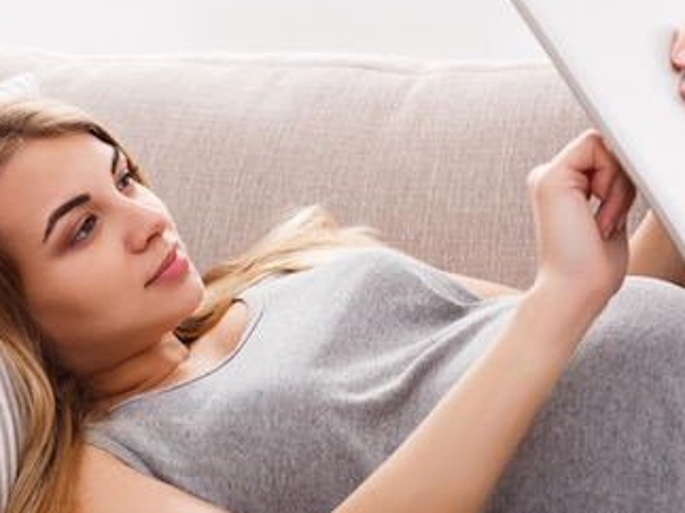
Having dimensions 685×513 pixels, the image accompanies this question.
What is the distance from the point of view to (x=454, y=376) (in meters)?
1.46

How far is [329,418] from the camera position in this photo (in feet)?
4.76

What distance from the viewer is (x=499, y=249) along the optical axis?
181cm

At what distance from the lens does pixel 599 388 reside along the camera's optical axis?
1.40m

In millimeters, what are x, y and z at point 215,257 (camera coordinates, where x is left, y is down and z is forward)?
(139, 1, 1858)

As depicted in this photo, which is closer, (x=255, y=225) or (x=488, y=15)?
(x=255, y=225)

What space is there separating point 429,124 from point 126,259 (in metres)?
0.49

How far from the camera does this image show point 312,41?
2.73m

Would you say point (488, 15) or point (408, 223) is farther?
point (488, 15)

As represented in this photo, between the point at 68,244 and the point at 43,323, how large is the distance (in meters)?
0.09

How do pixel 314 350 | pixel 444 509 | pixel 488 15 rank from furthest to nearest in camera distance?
pixel 488 15 > pixel 314 350 > pixel 444 509

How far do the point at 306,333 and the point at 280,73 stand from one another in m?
0.54

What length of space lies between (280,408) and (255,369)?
0.23ft

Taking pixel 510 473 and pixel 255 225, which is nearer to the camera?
pixel 510 473

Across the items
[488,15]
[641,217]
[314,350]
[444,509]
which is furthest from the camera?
[488,15]

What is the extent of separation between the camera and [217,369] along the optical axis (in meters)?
1.56

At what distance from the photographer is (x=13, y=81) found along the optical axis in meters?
1.86

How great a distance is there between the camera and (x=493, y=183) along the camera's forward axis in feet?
6.01

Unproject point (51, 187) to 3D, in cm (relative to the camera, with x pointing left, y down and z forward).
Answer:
(26, -6, 153)

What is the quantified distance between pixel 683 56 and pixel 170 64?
80 centimetres

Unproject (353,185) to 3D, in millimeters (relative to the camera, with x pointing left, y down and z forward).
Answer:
(-12, -78, 1872)

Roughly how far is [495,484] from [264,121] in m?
0.67

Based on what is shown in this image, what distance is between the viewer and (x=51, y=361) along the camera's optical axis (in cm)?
161
